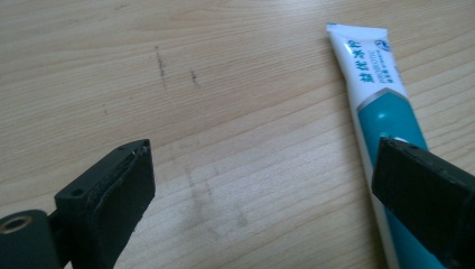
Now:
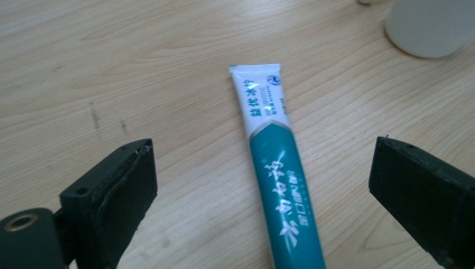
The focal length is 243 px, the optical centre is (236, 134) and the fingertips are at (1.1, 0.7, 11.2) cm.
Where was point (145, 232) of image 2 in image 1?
[215, 205]
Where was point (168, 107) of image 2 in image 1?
[248, 62]
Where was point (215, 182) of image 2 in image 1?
[306, 156]
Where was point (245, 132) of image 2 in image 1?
[351, 100]
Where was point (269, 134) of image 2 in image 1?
[387, 104]
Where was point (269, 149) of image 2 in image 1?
[388, 121]
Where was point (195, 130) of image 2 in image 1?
[281, 93]
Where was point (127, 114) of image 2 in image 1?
[198, 65]
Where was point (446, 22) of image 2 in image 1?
out of view
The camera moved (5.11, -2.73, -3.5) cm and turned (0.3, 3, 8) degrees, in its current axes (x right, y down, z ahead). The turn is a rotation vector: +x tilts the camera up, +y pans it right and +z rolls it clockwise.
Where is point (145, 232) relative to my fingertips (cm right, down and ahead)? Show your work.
Same point in image 1: (215, 205)
Lens distortion: small
Without the rotation = (215, 205) rotated by (-0.3, -3, -8) degrees = (212, 210)
Parallax in x = 212 - 145 = 67 px
Pixels from centre = 212 - 236 = -24 px
Depth = (focal length * move right - pixels from centre * move ahead) / parallax = (243 * 5.11 - (-24) * (-3.5)) / 67 = (1241.73 - 84) / 67 = 1157.73 / 67 = 17.3 cm
Right of the camera = (x - centre x) * depth / focal length = (145 - 236) * 17.3 / 243 = -6.5 cm
Down from the camera = (y - centre y) * depth / focal length = (232 - 134) * 17.3 / 243 = 7.0 cm
From the fingertips = (right, down, depth) - fingertips = (-6.5, 7.0, 17.3) - (1.1, 0.7, 11.2) = (-7.6, 6.3, 6.1) cm
If I closed now, would that point be between the fingertips? no
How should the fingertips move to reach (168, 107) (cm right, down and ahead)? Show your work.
Same point in image 1: (248, 62)
Lens distortion: small
Without the rotation = (248, 62) rotated by (-0.3, -3, -8) degrees = (225, 63)
Parallax in x = 225 - 168 = 57 px
Pixels from centre = 225 - 236 = -11 px
Depth = (focal length * move right - pixels from centre * move ahead) / parallax = (243 * 5.11 - (-11) * (-3.5)) / 57 = (1241.73 - 38.5) / 57 = 1203.23 / 57 = 21.1 cm
Right of the camera = (x - centre x) * depth / focal length = (168 - 236) * 21.1 / 243 = -5.9 cm
Down from the camera = (y - centre y) * depth / focal length = (107 - 134) * 21.1 / 243 = -2.3 cm
From the fingertips = (right, down, depth) - fingertips = (-5.9, -2.3, 21.1) - (1.1, 0.7, 11.2) = (-7.0, -3.0, 9.9) cm
If I closed now, would that point be between the fingertips? no
